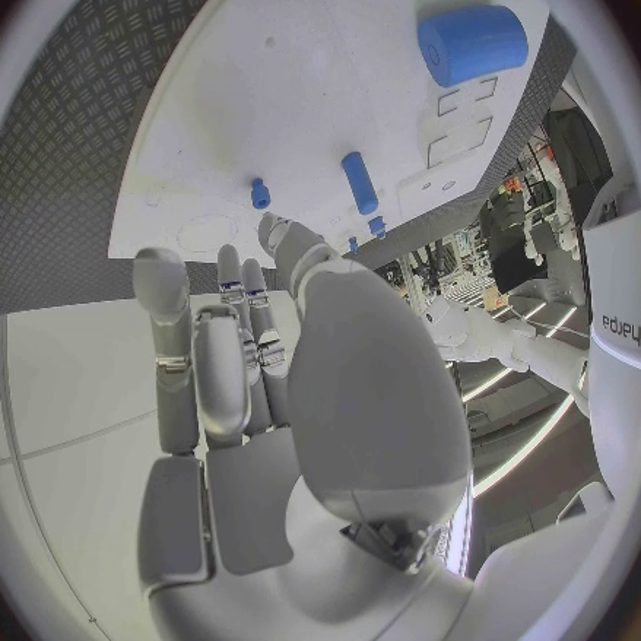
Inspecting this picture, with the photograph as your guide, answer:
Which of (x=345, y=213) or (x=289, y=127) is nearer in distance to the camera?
(x=289, y=127)

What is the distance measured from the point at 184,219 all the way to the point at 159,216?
0.02 meters

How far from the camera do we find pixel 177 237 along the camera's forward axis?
0.15 meters

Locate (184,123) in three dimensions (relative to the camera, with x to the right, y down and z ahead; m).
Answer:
(-0.069, -0.081, 0.066)

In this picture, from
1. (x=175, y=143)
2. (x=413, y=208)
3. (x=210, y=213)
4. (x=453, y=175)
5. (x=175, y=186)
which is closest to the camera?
(x=175, y=143)

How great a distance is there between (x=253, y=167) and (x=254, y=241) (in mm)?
113

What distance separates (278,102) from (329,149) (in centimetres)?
5.3

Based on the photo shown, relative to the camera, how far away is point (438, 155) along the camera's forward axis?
14.3 centimetres

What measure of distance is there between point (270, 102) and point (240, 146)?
31 millimetres

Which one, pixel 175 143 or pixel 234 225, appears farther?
pixel 234 225

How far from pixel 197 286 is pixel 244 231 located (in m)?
0.15

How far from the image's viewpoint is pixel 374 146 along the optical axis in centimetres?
13.0

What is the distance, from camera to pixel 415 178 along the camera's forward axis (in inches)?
7.39

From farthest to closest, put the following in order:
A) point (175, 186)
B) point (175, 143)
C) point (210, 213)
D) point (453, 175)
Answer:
point (453, 175), point (210, 213), point (175, 186), point (175, 143)

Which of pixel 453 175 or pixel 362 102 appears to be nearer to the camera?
pixel 362 102

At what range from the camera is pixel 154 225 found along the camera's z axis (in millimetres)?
122

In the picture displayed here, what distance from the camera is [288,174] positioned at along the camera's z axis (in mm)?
135

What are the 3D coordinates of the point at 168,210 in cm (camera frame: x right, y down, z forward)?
(-12.1, -6.9, 11.8)

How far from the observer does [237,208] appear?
0.498 feet

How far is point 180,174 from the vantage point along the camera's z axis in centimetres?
9.3

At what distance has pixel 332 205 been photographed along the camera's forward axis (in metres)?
0.20

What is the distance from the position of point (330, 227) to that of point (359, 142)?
0.13m

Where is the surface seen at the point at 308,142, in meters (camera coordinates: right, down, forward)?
(-0.007, -0.096, 0.111)
